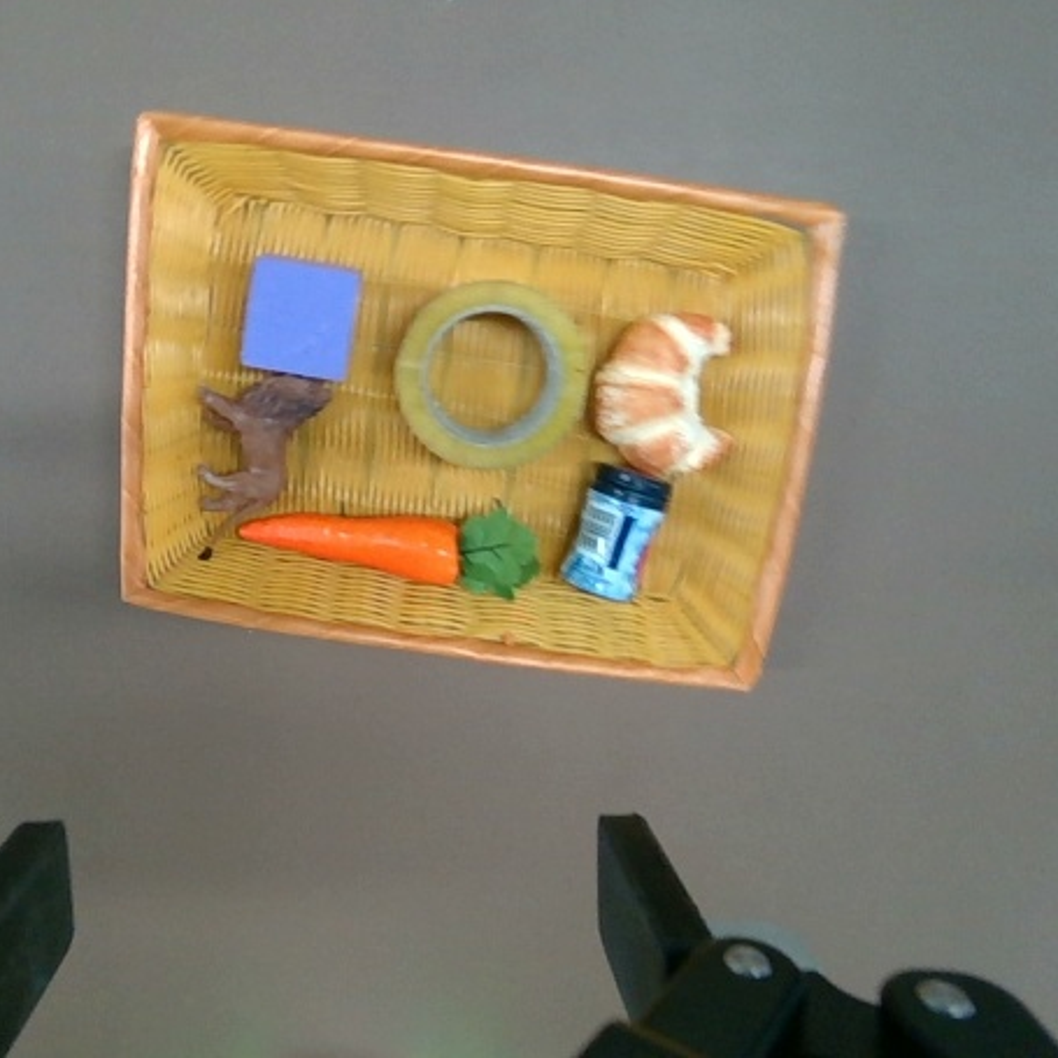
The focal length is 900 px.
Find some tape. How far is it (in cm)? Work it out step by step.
Pixel: (517, 442)
Edges: (423, 441), (558, 306)
Apparent size = √((558 − 423)² + (441 − 306)²) = 191 px
Real size ≈ 11.3 cm
Distance from the camera = focal length × real size ÷ apparent size = 900 × 11.3 ÷ 191 = 53.2 cm
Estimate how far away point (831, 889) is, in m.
0.64
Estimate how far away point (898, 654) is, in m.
0.60
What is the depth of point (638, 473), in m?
0.56
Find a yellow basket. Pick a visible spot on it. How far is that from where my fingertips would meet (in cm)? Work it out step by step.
Where the fingertips would meet: pixel (337, 831), depth ≈ 16.4 cm
Yellow basket: pixel (619, 245), depth ≈ 53.5 cm
Ahead = object depth − fingertip depth = 53.5 − 16.4 = 37.1 cm
Right of the fingertips ≈ 14.4 cm
Down from the fingertips ≈ -21.4 cm
Total distance = √(ahead² + right² + down²) = √(37.1² + 14.4² + (-21.4)²) = 45.2 cm
